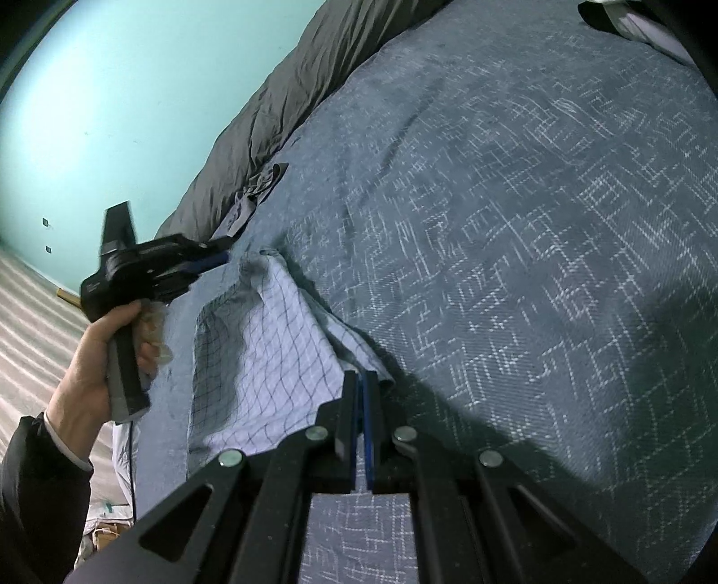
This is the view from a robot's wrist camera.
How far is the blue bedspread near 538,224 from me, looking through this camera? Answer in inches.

3.9 in

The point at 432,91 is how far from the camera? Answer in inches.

8.4 in

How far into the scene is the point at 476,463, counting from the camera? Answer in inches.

2.5 in

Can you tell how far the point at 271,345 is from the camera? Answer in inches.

8.6 in

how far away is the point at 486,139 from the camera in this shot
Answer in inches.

5.5 in

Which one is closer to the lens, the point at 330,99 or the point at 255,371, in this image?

the point at 255,371

